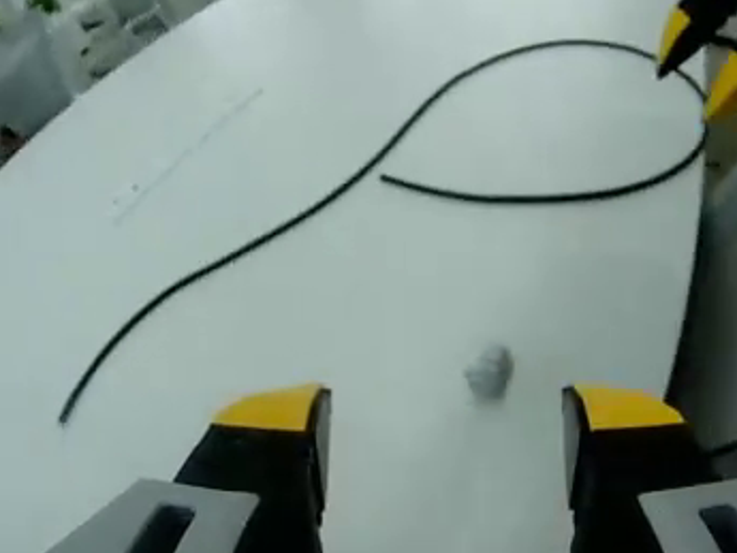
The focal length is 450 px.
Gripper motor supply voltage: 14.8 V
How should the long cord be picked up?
Grip it gently near one end and lift slowly so it doesn't tangle or kink.

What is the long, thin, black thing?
It looks like a length of cable or cord, lying in a loose curve.

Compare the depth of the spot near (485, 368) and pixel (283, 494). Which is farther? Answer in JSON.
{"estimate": "spot near (485, 368)"}

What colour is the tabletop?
White

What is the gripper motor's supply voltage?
14.8 V

